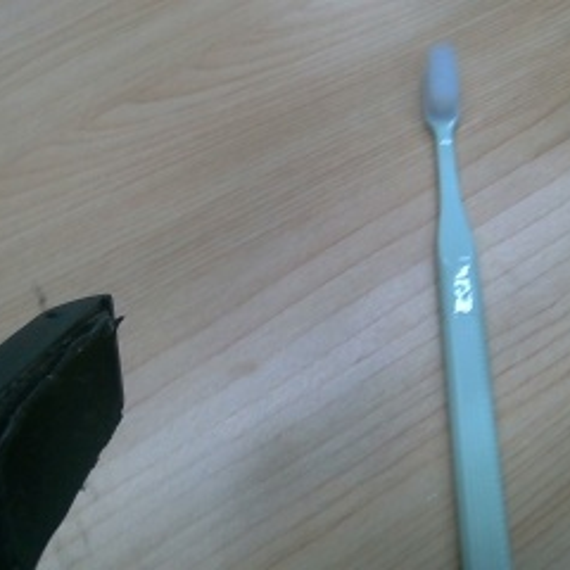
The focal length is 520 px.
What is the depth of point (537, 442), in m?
0.15
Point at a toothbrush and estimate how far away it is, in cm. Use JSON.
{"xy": [483, 540], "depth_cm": 14.0}
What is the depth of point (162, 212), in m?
0.19
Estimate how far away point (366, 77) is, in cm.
20.6
